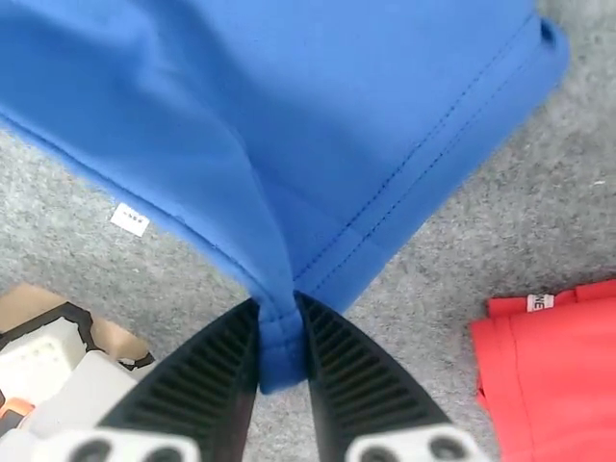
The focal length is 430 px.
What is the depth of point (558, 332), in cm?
18.0
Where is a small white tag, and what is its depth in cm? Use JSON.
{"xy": [127, 218], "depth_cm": 20.1}
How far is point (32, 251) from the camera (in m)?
0.217
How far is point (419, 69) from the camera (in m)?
0.144
